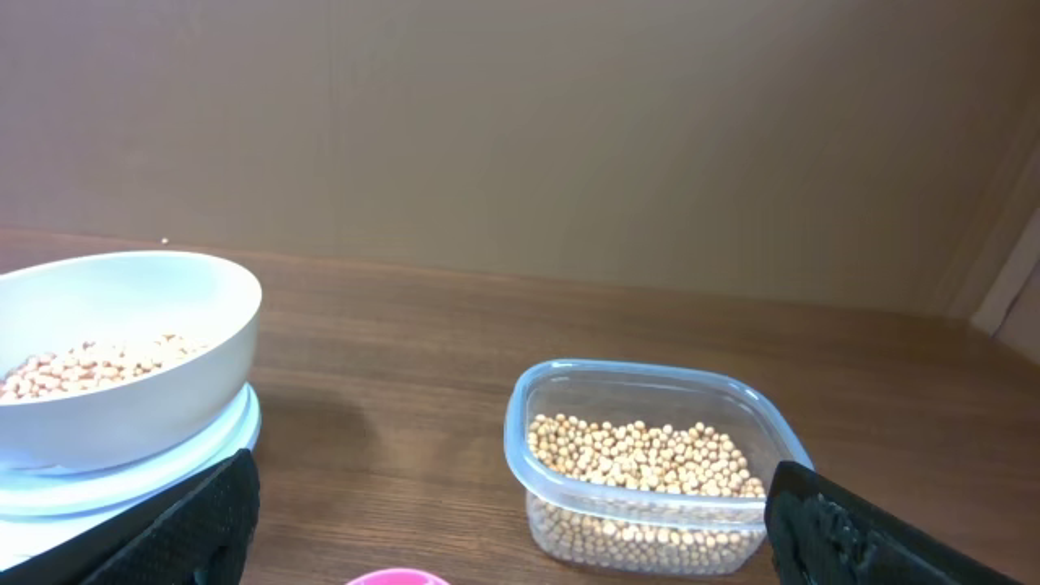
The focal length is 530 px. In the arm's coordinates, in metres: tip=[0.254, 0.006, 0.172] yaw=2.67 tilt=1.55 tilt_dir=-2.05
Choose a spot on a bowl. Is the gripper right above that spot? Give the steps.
Bowl: pixel (127, 294)
Spot straight below the gripper: below the picture
Error right in the picture ≈ -0.257 m
Error up in the picture ≈ 0.249 m
Picture right, in the arm's axes = (cos(yaw), sin(yaw)) = (cos(2.67), sin(2.67)) = (-0.891, 0.454)
Picture up, in the arm's axes = (-sin(yaw), cos(yaw)) = (-0.454, -0.891)
Move = error right × picture right + error up × picture up = -0.257 × (-0.891, 0.454) + 0.249 × (-0.454, -0.891) = (0.116, -0.339) m
New position = tip + move = (0.254, 0.006) + (0.116, -0.339) = (0.370, -0.333) m
Distance to move = √(0.116² + (-0.339)²) = 0.358 m
Lined up (within 0.02 m)? 0.358 ≥ 0.02, so no
